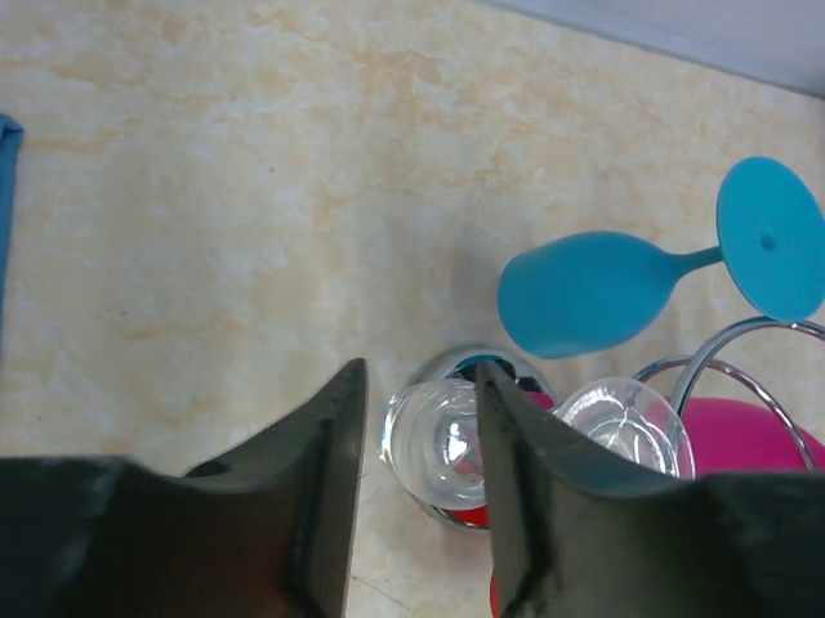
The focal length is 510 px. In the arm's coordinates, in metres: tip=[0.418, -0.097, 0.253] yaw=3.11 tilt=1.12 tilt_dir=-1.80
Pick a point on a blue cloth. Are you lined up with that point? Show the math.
Blue cloth: at (7, 187)
Where the gripper would land if lowered vertically: (303, 399)
Error right in the picture ≈ -0.186 m
Error up in the picture ≈ 0.123 m
Picture right, in the arm's axes = (cos(yaw), sin(yaw)) = (cos(3.11), sin(3.11)) = (-1.000, 0.032)
Picture up, in the arm's axes = (-sin(yaw), cos(yaw)) = (-0.032, -1.000)
Move = error right × picture right + error up × picture up = -0.186 × (-1.000, 0.032) + 0.123 × (-0.032, -1.000) = (0.182, -0.129) m
Goal = tip + move = (0.418, -0.097) + (0.182, -0.129) = (0.600, -0.226) m
Length of the move = √(0.182² + (-0.129)²) = 0.223 m
Lined up (within 0.02 m)? 0.223 ≥ 0.02, so no
